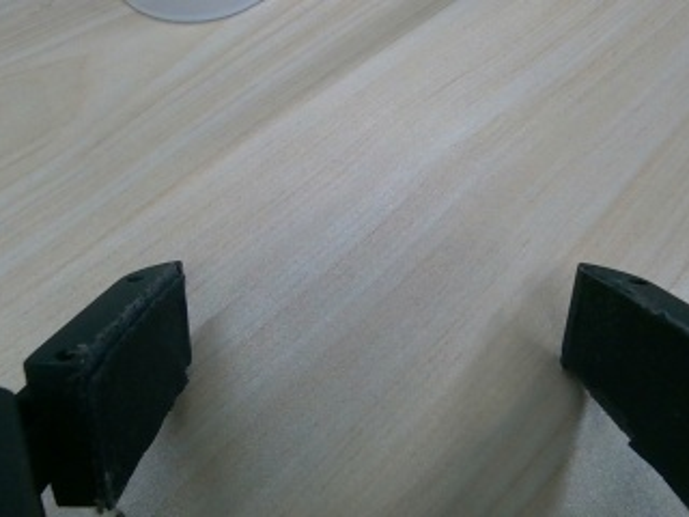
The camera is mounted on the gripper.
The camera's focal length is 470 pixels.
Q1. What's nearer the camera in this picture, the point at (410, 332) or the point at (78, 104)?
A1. point at (410, 332)

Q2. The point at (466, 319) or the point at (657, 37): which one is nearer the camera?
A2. point at (466, 319)

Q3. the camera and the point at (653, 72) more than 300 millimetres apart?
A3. No

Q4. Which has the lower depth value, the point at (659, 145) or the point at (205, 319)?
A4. point at (205, 319)

